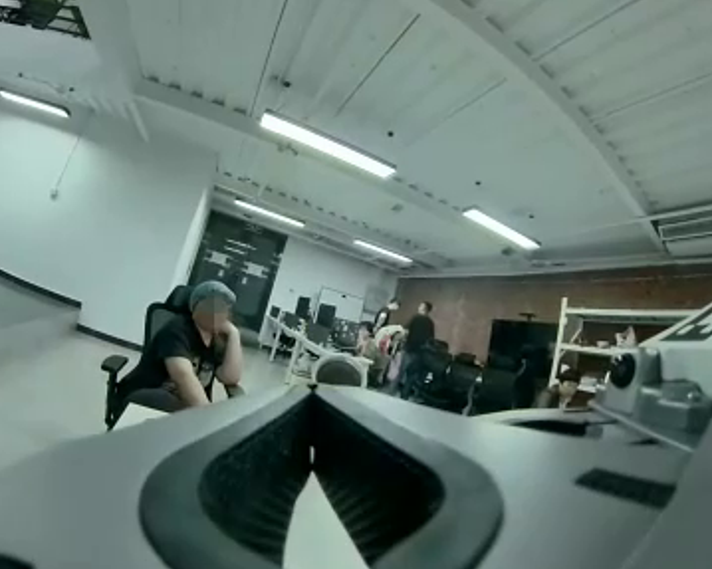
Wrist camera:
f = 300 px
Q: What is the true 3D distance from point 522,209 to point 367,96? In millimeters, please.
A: about 2381 millimeters
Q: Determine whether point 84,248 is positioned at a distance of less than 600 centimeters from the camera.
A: yes
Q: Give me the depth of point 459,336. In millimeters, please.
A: about 5167 millimeters
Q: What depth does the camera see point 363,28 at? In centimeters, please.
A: about 132.1 centimeters
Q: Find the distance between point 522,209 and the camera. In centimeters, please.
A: about 337.2 centimeters
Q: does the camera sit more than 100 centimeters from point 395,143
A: yes
